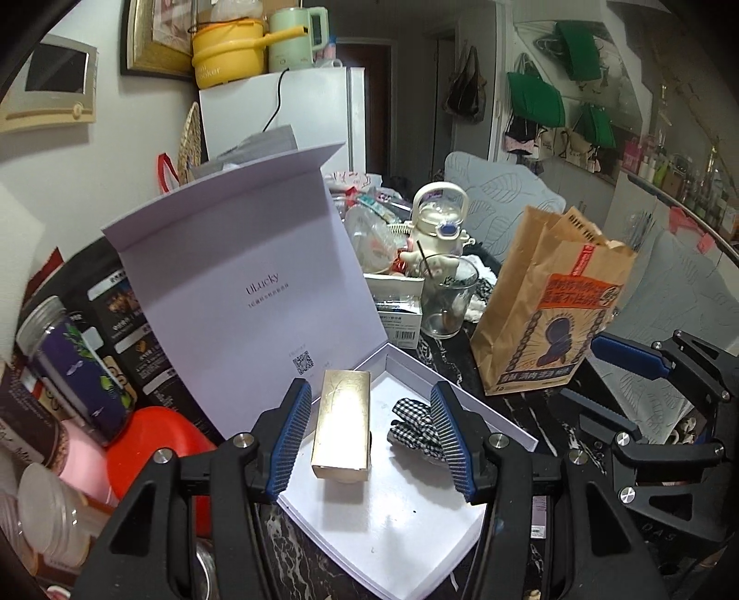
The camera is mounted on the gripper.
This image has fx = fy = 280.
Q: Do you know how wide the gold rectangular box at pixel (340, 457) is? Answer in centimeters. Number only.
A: 4
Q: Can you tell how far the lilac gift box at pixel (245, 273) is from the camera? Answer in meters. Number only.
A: 0.24
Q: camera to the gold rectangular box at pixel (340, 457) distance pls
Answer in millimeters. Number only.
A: 199
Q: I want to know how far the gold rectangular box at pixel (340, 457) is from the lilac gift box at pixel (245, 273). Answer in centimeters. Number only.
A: 18
